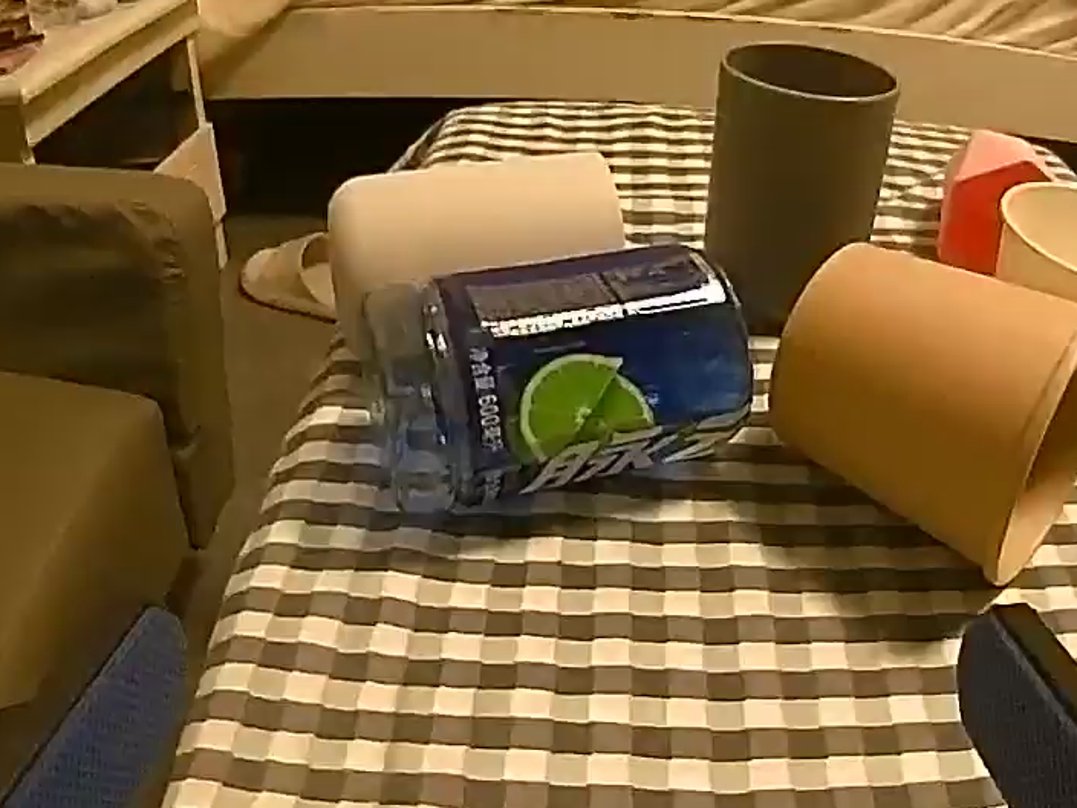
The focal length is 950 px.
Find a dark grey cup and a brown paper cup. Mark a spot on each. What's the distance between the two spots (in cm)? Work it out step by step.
Dark grey cup: pixel (803, 118), depth ≈ 32.5 cm
Brown paper cup: pixel (956, 394), depth ≈ 23.8 cm
Offset across the image ≈ 9.6 cm
Depth offset = 32.5 − 23.8 = 8.7 cm
Distance = √(offset across the image² + depth offset²) = √(9.6² + 8.7²) = 13.0 cm
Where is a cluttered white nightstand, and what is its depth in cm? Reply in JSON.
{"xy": [98, 83], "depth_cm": 97.4}
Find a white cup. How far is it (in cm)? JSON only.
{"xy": [1059, 222], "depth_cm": 30.7}
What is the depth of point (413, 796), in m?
0.206
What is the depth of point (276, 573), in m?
0.263
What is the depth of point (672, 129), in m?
0.542
